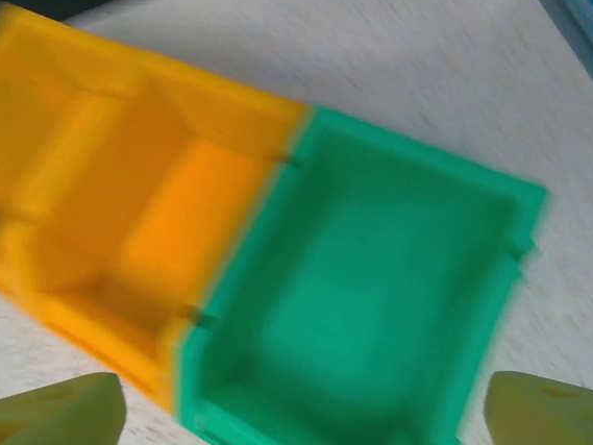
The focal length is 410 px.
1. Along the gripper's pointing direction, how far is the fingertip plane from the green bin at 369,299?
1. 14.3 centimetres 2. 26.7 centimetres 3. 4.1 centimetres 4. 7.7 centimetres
1
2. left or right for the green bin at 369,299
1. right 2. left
1
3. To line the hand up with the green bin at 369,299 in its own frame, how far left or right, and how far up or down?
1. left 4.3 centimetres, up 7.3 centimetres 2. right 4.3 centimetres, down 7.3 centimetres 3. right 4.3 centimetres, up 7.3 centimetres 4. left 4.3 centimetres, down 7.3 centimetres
2
